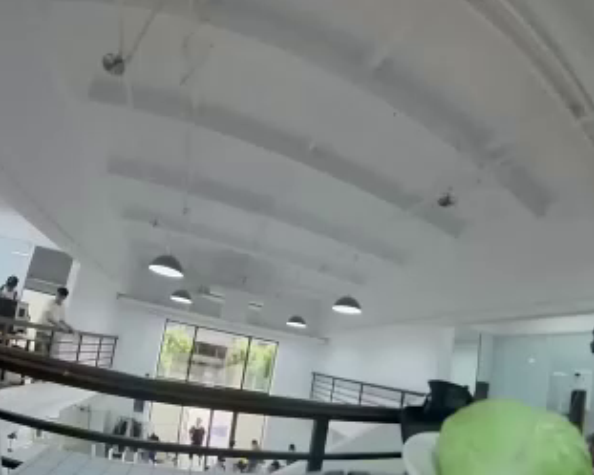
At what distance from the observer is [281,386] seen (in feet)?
18.26

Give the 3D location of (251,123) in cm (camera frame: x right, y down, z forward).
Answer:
(-51.8, -129.5, 335.8)

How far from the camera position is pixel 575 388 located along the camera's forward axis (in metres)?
1.90

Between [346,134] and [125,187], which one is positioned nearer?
[346,134]

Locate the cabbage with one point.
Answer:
(510, 451)

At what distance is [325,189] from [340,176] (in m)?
0.45

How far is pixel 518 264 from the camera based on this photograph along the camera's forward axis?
3.28m

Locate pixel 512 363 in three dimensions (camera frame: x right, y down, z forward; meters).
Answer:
(3.942, 2.072, 4.010)

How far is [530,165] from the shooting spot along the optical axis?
8.615ft

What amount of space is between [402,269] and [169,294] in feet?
15.55

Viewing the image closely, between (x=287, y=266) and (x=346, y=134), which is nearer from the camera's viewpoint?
(x=346, y=134)

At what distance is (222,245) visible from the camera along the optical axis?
533.1cm

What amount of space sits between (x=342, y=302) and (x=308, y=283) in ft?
5.60

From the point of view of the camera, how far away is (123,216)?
5.10 meters

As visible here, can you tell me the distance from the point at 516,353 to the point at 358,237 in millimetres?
3644

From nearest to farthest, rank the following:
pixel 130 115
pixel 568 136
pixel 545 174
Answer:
pixel 568 136 < pixel 545 174 < pixel 130 115

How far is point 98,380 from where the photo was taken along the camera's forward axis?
0.80 meters

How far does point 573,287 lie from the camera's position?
8.160 ft
